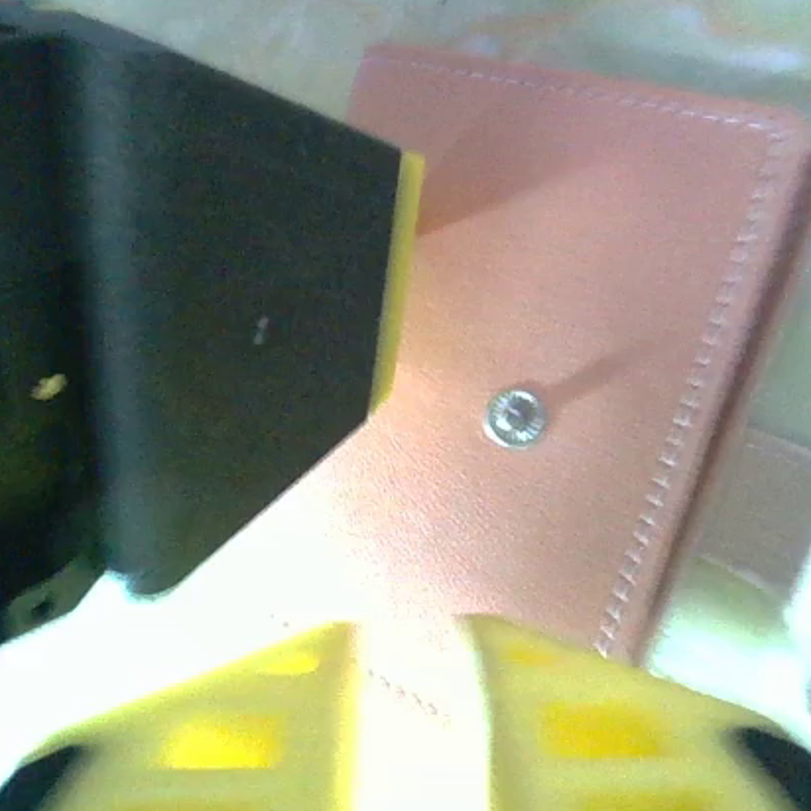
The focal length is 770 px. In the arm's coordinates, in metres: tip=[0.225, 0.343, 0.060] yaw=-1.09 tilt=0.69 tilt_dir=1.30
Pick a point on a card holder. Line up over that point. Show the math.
Card holder: pixel (585, 274)
Going straight down, the gripper lands at: (529, 574)
Offset right in the image: about 0.011 m
Offset up in the image: about 0.049 m
Image right, in the arm's axes = (cos(yaw), sin(yaw)) = (cos(-1.09), sin(-1.09)) = (0.462, -0.887)
Image up, in the arm's axes = (-sin(yaw), cos(yaw)) = (0.887, 0.462)
Move = offset right * image right + offset up * image up = 0.011 * (0.462, -0.887) + 0.049 * (0.887, 0.462) = (0.049, 0.013) m
Goal = tip + move = (0.225, 0.343) + (0.049, 0.013) = (0.274, 0.356) m
Distance to move = sqrt(0.049^2 + 0.013^2) = 0.051 m
Lined up before moving (within 0.02 m)? 0.051 >= 0.02, so no
